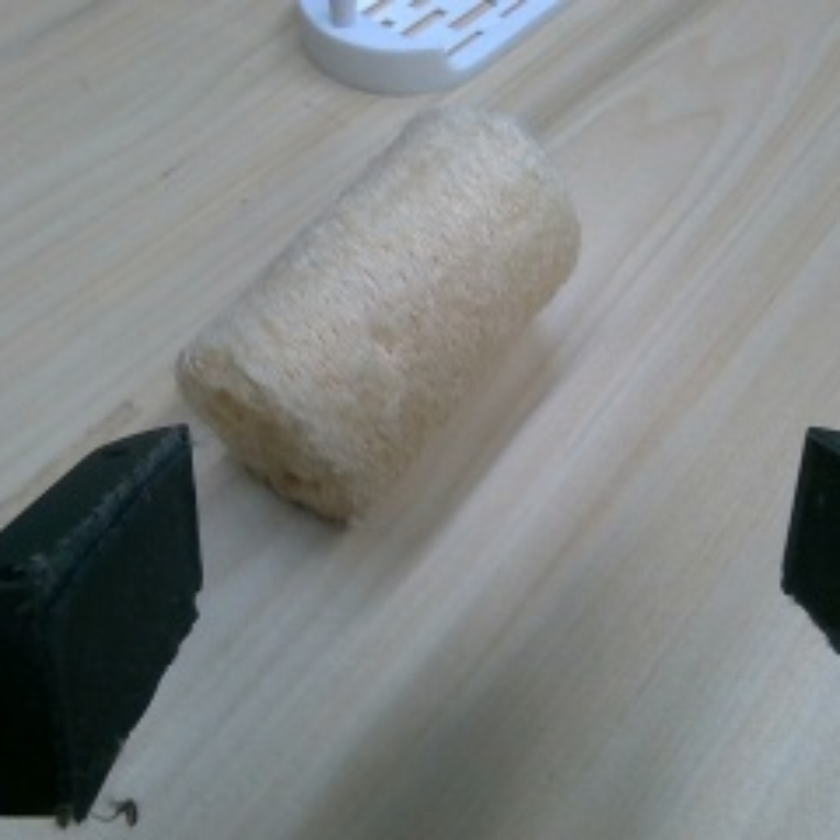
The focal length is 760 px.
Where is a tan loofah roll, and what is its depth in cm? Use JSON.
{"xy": [337, 365], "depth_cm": 13.3}
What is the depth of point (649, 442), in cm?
17.5
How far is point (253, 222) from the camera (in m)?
0.210
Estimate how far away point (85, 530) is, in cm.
7.1
